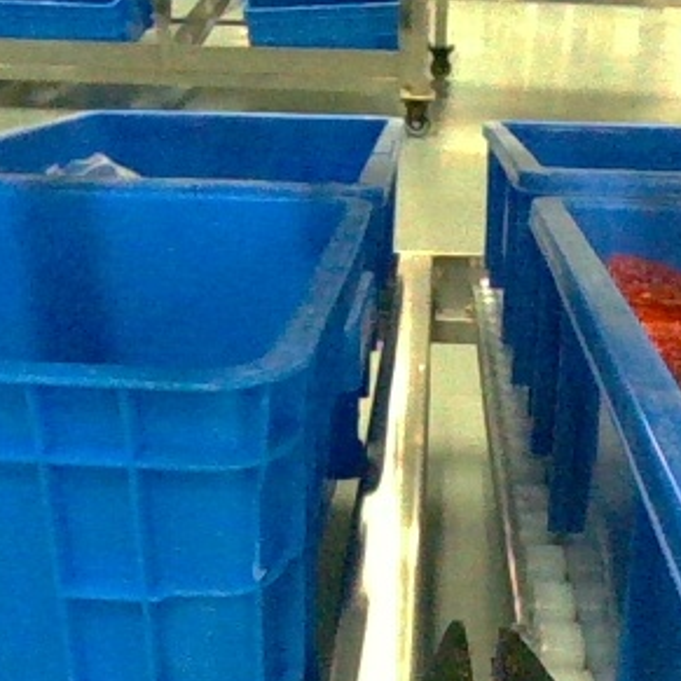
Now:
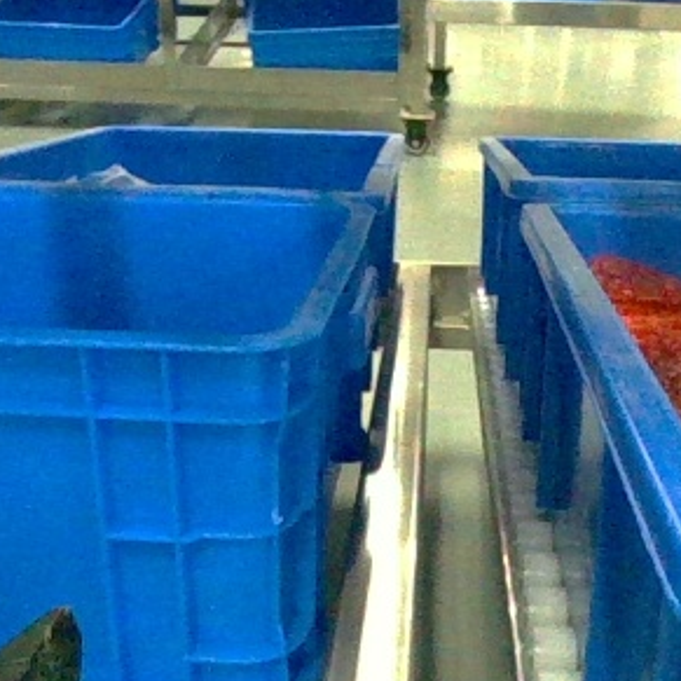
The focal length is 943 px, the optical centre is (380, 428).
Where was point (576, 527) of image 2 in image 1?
[592, 551]
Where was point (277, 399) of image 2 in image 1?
[257, 440]
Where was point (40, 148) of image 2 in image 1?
[19, 135]
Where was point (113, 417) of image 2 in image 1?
[68, 463]
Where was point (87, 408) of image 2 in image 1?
[38, 452]
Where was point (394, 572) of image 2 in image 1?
[393, 613]
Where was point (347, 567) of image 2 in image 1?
[341, 602]
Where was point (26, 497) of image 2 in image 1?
out of view
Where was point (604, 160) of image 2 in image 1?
[616, 146]
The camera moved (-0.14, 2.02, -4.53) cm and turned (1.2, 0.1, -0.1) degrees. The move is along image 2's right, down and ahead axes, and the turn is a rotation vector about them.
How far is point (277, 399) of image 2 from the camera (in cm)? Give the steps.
In image 1: (257, 440)
Lens distortion: small
With the camera's turn undone = (257, 440) rotated by (-1.2, -0.1, 0.1) degrees = (255, 460)
Shift in y = 460 - 399 = 61 px
Pixels from centre = 460 - 428 = 32 px
Depth = (focal length · move down - pixels from centre · move ahead) / shift = (943 · 2.02 - 32 · (-4.53)) / 61 = (1904.86 - (-144.96)) / 61 = 2049.82 / 61 = 33.6 cm
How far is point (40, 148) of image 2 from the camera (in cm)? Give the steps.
In image 1: (19, 135)
Lens distortion: small
With the camera's turn undone = (19, 135) rotated by (-1.2, -0.1, 0.1) degrees = (20, 156)
Shift in x = 20 - 40 = -20 px
Pixels from centre = 20 - 380 = -360 px
Depth = (focal length · move right - pixels from centre · move ahead) / shift = (943 · (-0.14) - (-360) · (-4.53)) / (-20) = (-132.02 - 1630.8) / (-20) = -1762.82 / (-20) = 88.1 cm
